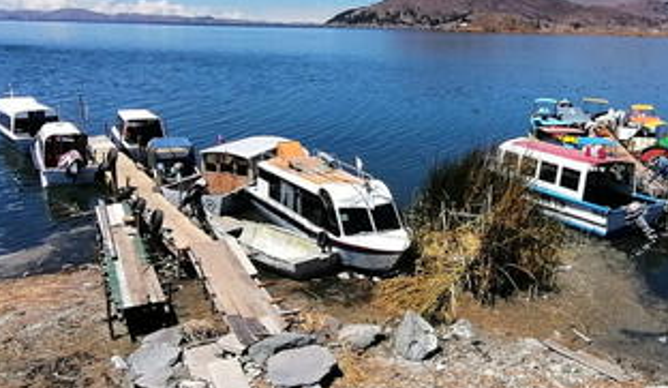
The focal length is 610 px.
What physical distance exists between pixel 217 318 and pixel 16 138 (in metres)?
25.2

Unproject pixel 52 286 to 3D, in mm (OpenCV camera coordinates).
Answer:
(-8166, 2629, 19265)

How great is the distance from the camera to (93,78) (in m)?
81.4

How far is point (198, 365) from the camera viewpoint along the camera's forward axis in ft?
44.4

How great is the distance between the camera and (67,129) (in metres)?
32.0

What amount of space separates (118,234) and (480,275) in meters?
12.0

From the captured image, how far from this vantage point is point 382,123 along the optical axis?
4699cm

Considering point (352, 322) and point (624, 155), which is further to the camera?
point (624, 155)

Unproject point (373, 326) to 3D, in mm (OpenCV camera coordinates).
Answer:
(1041, 3213, 15150)

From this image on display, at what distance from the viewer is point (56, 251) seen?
2298 centimetres

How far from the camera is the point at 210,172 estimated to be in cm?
2566

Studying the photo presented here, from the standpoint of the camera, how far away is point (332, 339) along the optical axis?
1491 centimetres

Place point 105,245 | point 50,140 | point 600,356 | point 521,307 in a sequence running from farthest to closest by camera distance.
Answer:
point 50,140 > point 105,245 > point 521,307 > point 600,356

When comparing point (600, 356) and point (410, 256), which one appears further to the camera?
point (410, 256)

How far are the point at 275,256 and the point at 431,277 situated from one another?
16.7 feet

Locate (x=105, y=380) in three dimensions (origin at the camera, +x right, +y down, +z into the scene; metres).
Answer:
(-4.61, 3.79, 13.55)

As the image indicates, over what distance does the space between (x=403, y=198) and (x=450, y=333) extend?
13.5 metres

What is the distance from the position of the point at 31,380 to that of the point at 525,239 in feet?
43.0

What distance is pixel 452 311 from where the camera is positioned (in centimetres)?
1644

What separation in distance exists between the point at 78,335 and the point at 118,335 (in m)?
0.94

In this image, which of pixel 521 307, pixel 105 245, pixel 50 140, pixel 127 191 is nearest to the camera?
pixel 521 307

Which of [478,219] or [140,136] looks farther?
[140,136]

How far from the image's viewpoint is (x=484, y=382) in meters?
12.6
